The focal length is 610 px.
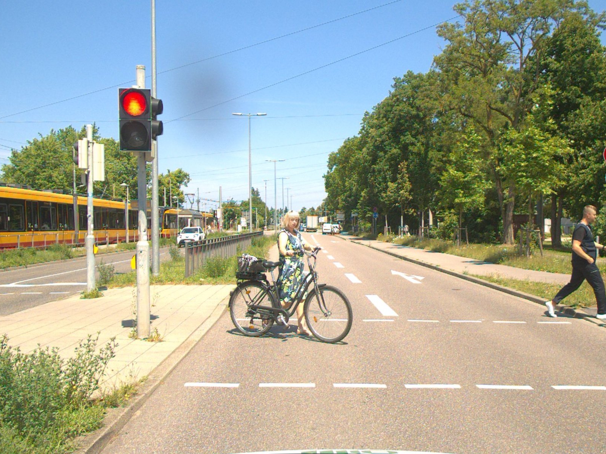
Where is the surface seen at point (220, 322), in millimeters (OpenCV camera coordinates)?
(-1293, 1418, 9604)

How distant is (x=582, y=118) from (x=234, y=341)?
31.8 meters

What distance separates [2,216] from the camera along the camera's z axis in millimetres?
29774

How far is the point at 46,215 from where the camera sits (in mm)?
35825

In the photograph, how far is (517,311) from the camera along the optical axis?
10925 millimetres

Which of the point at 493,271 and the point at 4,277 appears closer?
the point at 493,271

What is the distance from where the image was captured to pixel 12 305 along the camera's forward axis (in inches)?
499

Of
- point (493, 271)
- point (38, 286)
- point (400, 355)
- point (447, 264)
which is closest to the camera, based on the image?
point (400, 355)

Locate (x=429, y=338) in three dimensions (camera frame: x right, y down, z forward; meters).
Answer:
(1.72, 1.44, 8.29)

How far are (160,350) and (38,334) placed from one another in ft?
6.66

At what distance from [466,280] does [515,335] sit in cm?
871

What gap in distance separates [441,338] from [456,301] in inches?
164

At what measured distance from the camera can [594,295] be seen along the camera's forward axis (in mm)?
9965

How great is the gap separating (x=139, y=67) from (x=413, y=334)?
5017 millimetres

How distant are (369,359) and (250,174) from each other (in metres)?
35.4

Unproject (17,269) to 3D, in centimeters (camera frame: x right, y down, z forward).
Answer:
(-1089, 153, 2361)

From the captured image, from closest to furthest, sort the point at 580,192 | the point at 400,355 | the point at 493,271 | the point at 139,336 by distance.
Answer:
the point at 400,355, the point at 139,336, the point at 493,271, the point at 580,192

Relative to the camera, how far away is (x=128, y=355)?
6875 millimetres

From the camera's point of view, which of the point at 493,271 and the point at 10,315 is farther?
the point at 493,271

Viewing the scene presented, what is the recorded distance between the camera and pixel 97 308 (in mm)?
10452

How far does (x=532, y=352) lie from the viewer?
293 inches

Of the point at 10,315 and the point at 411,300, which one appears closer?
the point at 10,315

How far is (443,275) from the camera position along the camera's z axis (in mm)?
18650
